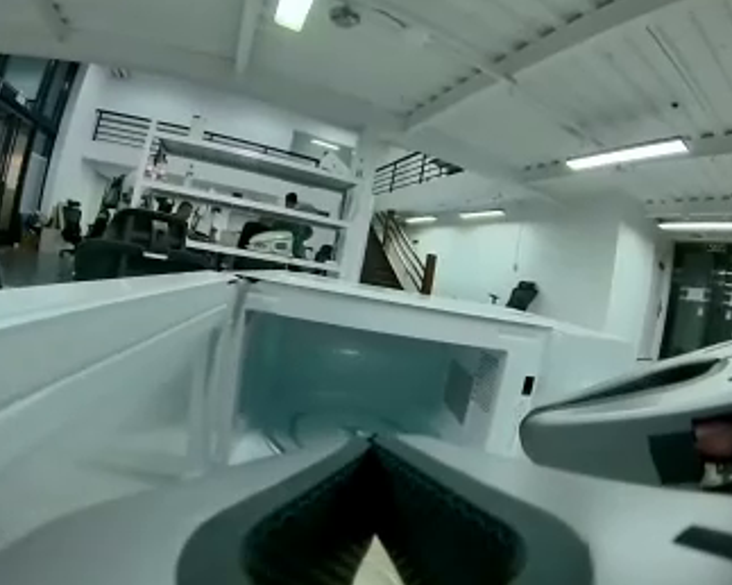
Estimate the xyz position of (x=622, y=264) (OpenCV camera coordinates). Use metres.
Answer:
(3.756, -0.366, 4.335)

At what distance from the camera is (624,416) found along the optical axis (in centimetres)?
10.2

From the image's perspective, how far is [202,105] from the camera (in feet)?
14.473

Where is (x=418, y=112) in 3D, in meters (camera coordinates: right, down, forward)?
(0.576, -1.993, 3.474)

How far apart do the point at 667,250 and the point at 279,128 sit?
22.121 feet

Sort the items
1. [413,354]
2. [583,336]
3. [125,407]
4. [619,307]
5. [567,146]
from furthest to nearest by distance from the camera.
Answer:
[619,307]
[567,146]
[413,354]
[583,336]
[125,407]

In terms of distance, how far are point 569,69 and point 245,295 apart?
10.398 ft

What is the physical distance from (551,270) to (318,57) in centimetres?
447.4

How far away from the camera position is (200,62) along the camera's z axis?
2808 mm

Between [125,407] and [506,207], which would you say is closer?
[125,407]

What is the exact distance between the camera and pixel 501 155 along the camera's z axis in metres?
4.205

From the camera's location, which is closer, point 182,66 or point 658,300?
point 182,66

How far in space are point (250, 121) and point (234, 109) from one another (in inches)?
11.83

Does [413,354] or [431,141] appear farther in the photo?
[431,141]

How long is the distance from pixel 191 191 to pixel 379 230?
3.686m

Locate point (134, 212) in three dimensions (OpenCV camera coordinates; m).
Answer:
(-0.828, -0.277, 1.075)

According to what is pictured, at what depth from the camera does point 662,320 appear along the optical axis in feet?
16.340

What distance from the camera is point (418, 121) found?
3.510 m

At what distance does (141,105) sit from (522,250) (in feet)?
21.453

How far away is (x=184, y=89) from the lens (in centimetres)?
434.7

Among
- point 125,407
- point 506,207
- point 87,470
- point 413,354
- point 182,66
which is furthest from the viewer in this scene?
point 506,207

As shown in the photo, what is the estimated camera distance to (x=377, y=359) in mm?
627

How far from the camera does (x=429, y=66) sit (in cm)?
267.5
